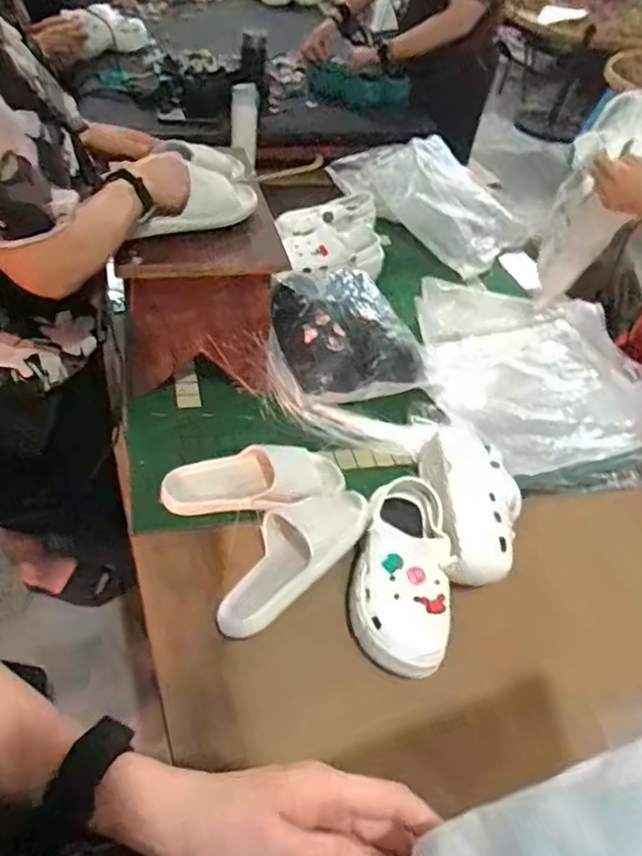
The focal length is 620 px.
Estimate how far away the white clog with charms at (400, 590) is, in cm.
78.1
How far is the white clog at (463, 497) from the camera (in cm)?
85.4
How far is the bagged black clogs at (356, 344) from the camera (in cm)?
108.5
